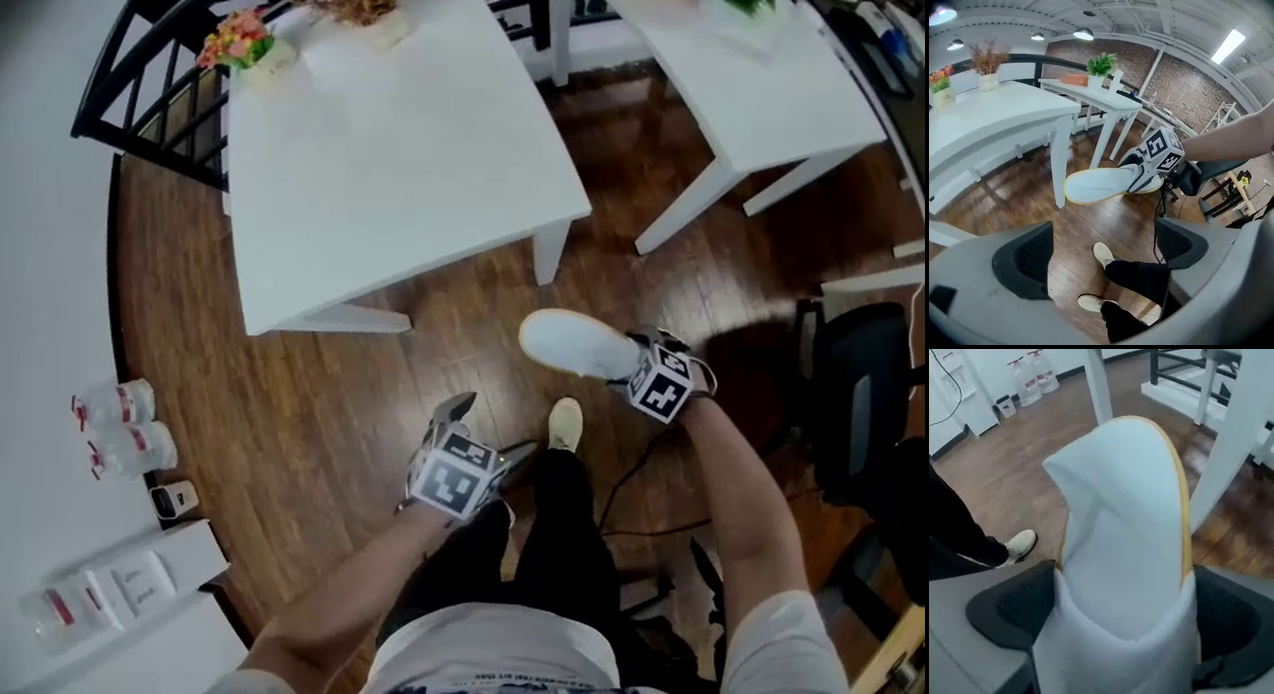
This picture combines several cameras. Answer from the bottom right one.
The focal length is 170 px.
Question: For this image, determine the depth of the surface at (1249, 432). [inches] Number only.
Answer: 6.0

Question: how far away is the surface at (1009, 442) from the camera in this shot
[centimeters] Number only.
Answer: 135.1

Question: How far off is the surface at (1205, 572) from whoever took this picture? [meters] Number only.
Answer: 0.075

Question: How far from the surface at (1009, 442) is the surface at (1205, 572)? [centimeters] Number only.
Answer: 173.1

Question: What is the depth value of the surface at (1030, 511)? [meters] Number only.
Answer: 0.972

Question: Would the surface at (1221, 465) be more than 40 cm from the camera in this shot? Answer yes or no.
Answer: no

